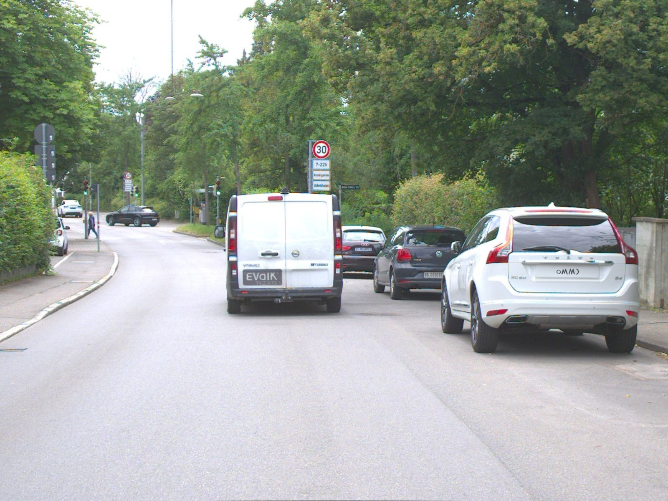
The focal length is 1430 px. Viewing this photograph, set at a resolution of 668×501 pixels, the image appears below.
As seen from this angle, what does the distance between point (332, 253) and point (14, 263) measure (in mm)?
11958

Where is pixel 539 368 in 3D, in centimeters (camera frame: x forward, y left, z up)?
(1475, -212, -121)

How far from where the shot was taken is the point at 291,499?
7.87 metres

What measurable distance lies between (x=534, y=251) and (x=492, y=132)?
17653mm

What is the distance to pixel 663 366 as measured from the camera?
1499 centimetres

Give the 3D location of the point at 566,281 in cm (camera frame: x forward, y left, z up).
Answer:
(1564, -254, -33)

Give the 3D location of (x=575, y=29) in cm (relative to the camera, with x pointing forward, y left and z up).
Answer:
(2729, -461, 418)

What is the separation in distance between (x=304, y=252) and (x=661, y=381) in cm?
916

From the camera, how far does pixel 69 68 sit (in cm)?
6056

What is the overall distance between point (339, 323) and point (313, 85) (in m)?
29.5

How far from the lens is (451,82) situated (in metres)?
27.5

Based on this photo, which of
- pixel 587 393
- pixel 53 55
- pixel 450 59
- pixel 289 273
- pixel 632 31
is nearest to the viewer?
pixel 587 393

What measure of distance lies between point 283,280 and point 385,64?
7.35m

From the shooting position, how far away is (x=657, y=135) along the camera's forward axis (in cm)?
3371

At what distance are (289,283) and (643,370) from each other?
8.35 m

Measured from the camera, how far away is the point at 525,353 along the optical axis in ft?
53.4

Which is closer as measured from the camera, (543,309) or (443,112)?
(543,309)

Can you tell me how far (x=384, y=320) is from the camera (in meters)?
21.2

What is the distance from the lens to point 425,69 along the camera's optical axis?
27.5 meters

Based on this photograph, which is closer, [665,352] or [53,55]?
[665,352]

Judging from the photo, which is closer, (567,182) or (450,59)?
(450,59)

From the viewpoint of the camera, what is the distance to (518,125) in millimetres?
28134

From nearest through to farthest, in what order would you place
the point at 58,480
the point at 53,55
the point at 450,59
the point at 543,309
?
the point at 58,480
the point at 543,309
the point at 450,59
the point at 53,55
